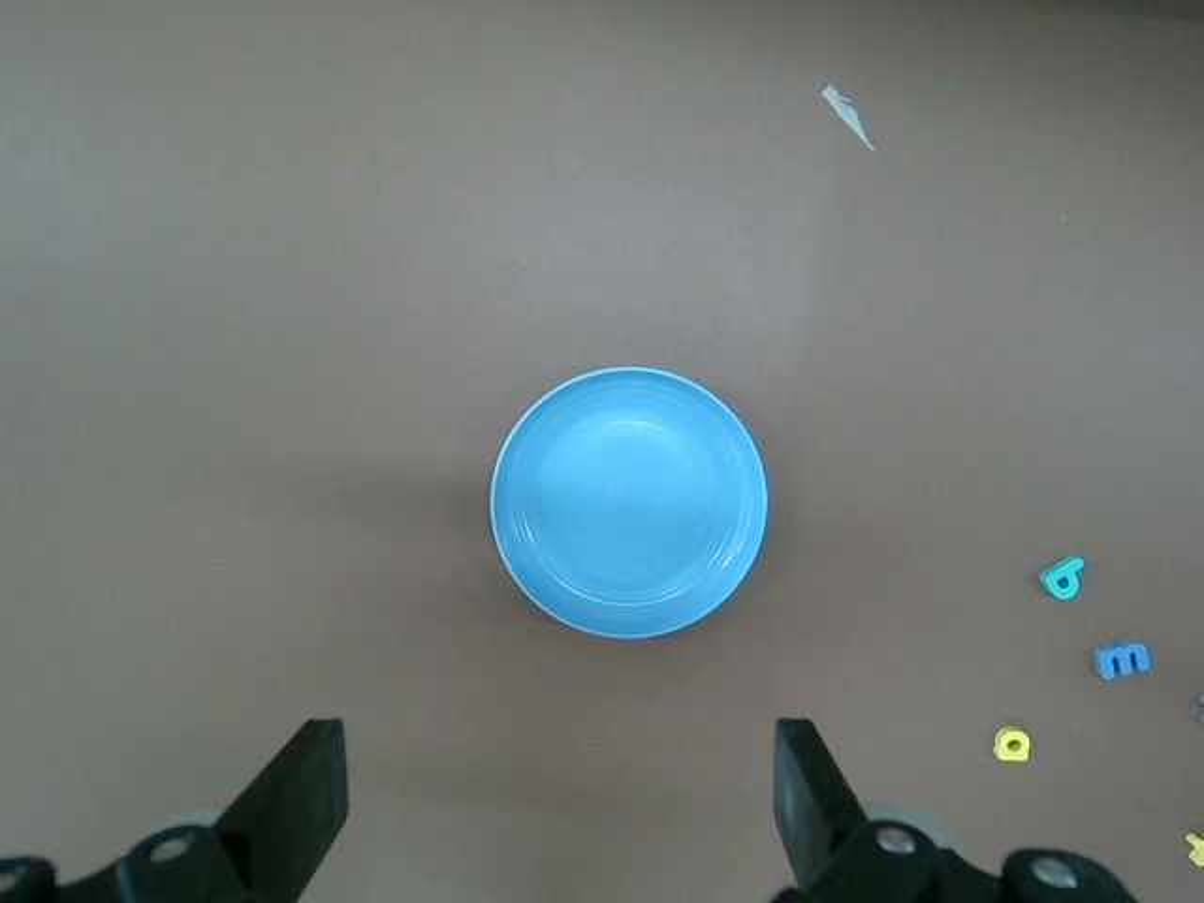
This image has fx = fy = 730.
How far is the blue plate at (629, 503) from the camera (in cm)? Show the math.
Physical size ~ 19.6 cm
Opposite edges: (491, 502), (766, 502)
Size in the image = 766 - 491 = 275 px
Depth = focal length * physical size / size in the image = 730 * 19.6 / 275 = 52.0 cm
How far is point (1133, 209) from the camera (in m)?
0.52
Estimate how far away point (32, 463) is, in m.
0.54
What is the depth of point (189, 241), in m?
0.52
